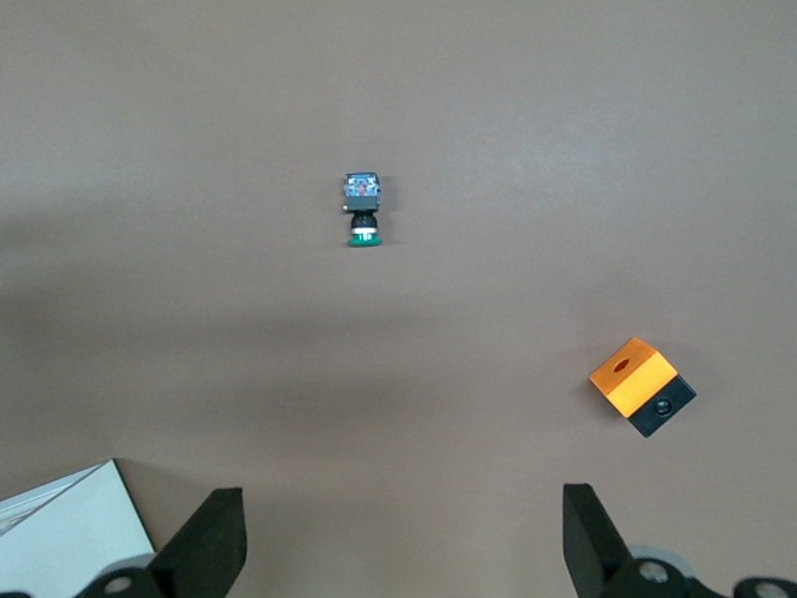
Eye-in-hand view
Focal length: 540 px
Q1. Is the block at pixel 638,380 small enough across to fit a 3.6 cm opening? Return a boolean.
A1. False

